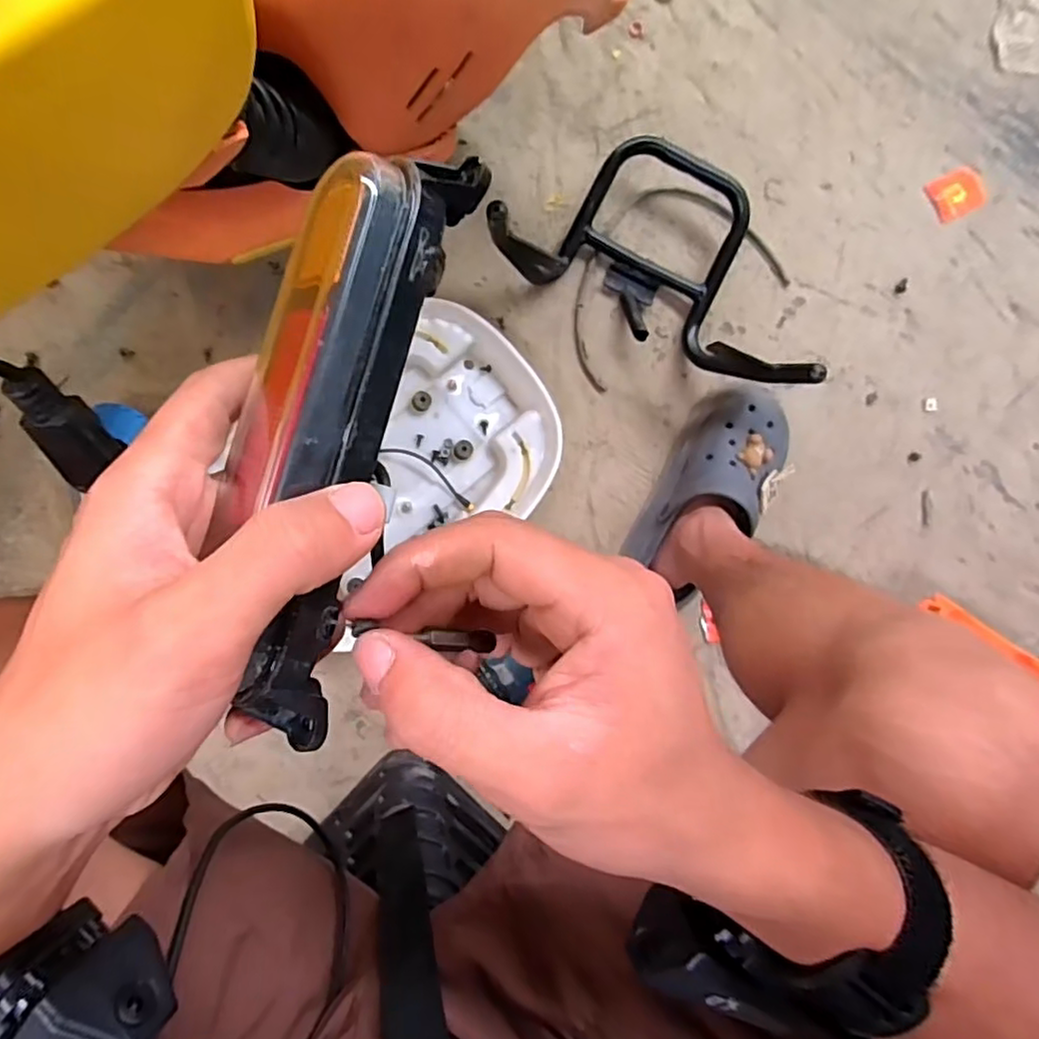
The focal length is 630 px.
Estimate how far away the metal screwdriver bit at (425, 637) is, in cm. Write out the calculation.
Edge pixels: (348, 630), (496, 644)
Real size ≈ 4.3 cm
Size in pixels = √((496 - 348)² + (644 - 630)²) = 149 px
Depth = focal length × real size / size in pixels = 630 × 4.3 / 149 = 18.2 cm
